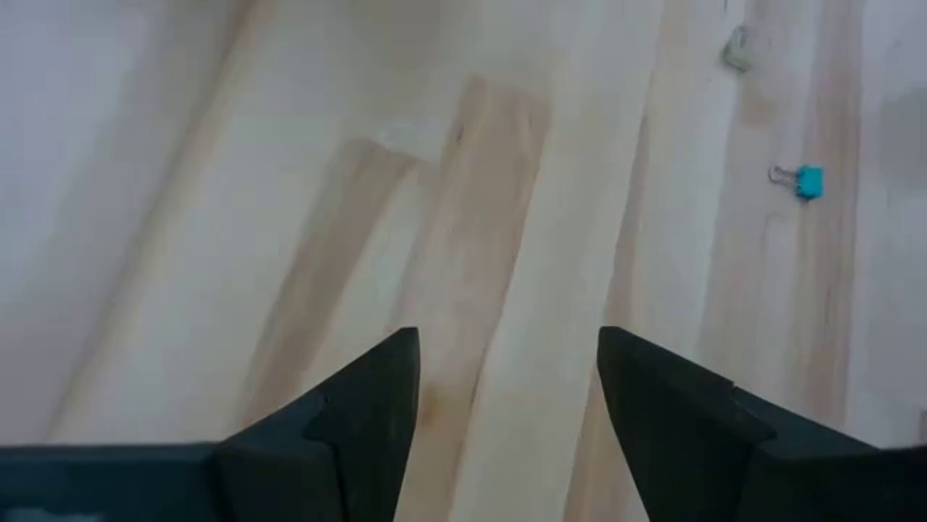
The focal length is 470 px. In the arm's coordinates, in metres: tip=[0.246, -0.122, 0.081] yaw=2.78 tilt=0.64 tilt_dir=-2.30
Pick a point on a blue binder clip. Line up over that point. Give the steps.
Blue binder clip: at (803, 180)
Going straight down, the gripper lands at: (441, 361)
Gap right in the picture ≈ 0.180 m
Gap up in the picture ≈ 0.089 m
Picture right, in the arm's axes = (cos(yaw), sin(yaw)) = (cos(2.78), sin(2.78)) = (-0.935, 0.354)
Picture up, in the arm's axes = (-sin(yaw), cos(yaw)) = (-0.354, -0.935)
Move = gap right * picture right + gap up * picture up = 0.180 * (-0.935, 0.354) + 0.089 * (-0.354, -0.935) = (-0.200, -0.019) m
Goal = tip + move = (0.246, -0.122) + (-0.200, -0.019) = (0.046, -0.141) m
Distance to move = sqrt((-0.200)^2 + (-0.019)^2) = 0.201 m
Lined up before the move (within 0.02 m)? 0.201 >= 0.02, so no
